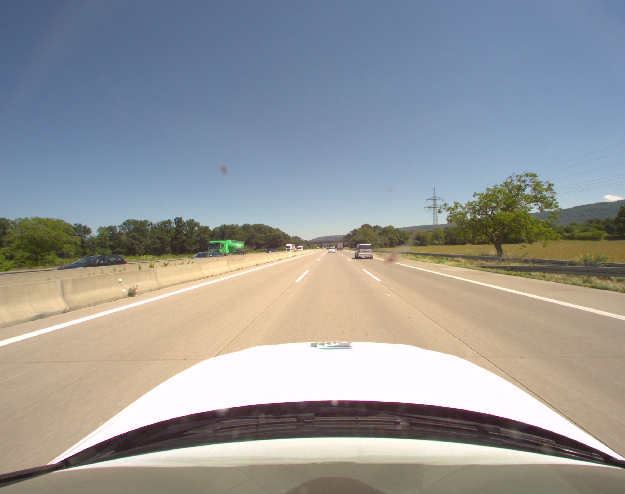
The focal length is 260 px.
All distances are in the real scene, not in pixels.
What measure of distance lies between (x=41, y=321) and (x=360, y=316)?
277 inches

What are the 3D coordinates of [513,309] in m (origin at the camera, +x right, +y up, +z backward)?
(4.68, -1.44, -5.69)

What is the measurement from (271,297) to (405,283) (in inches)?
215

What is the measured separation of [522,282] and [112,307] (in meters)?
14.0

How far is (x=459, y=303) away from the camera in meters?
6.54

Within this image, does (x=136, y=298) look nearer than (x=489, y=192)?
Yes

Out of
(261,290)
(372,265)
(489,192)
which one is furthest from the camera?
(489,192)

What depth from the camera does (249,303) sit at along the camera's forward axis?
7331mm

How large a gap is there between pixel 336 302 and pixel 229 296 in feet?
11.6

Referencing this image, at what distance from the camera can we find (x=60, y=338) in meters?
4.89

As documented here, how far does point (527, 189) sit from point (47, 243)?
84.5 m

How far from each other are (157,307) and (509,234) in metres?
33.2

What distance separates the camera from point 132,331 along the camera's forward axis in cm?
509

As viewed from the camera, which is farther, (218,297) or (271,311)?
(218,297)

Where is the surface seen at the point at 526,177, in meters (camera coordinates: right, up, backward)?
(21.96, 7.00, -24.94)

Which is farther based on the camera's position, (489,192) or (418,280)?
(489,192)

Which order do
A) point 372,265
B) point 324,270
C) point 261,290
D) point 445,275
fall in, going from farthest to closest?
point 372,265 → point 324,270 → point 445,275 → point 261,290

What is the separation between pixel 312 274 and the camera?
568 inches

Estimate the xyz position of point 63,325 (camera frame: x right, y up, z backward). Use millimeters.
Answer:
(-5144, -1615, -5675)

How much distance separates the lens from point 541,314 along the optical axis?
5.28 metres

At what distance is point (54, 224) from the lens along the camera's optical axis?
191 feet

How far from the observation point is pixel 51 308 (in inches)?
260

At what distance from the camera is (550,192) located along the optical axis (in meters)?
24.8
